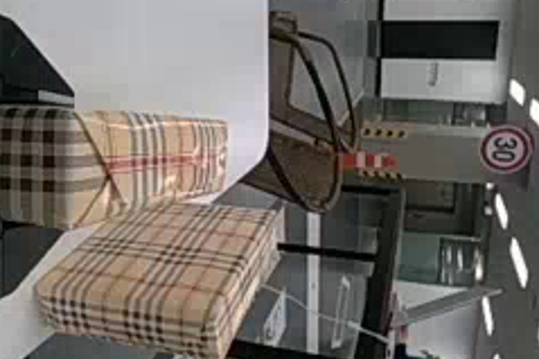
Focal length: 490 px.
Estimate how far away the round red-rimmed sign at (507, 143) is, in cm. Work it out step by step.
True span ≈ 42.9 cm
Endpoints: (507, 127), (507, 172)
Span in the image = 172 − 127 = 45 px
Distance = focal length × true span ÷ span in the image = 490 × 42.9 ÷ 45 = 467.1 cm
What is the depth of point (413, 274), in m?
10.221
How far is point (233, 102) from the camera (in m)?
0.519
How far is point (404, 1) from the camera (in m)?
9.826
